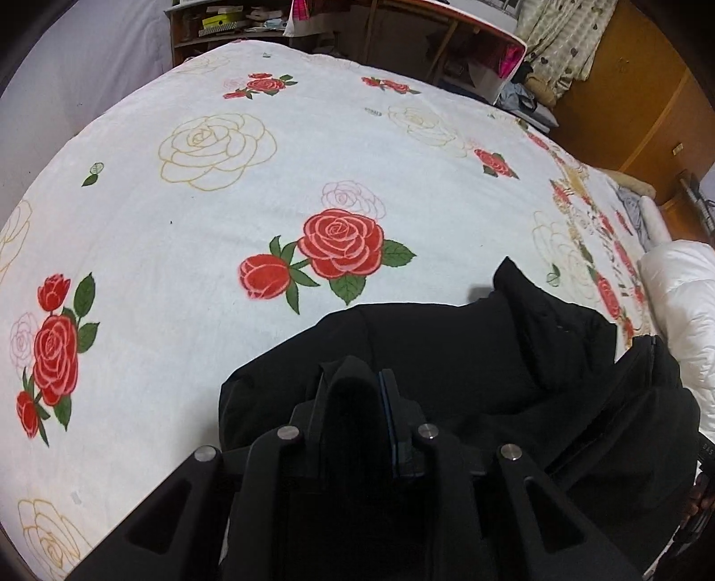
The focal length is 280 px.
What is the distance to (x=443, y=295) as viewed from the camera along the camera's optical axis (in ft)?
0.90

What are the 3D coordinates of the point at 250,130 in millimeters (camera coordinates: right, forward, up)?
(-157, 334, 268)

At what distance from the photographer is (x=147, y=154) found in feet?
0.87

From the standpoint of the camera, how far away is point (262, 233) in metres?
0.26

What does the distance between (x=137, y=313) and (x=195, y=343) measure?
0.07 m

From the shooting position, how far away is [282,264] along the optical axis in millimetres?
252

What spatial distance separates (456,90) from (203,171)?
1.14 m

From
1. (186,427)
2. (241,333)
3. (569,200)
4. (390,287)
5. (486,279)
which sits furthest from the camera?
(569,200)

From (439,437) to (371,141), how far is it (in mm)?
425

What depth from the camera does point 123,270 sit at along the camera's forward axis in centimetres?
20.5

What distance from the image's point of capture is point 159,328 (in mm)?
197

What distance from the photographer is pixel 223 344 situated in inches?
8.21

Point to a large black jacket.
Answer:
[469,357]

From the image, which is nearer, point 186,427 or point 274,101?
point 186,427

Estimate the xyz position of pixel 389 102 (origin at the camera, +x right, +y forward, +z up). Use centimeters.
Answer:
(7.7, 47.2, 44.4)

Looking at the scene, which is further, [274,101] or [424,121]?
[424,121]

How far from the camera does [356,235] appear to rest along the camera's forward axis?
0.28 metres

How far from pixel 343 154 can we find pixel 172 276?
27.2cm
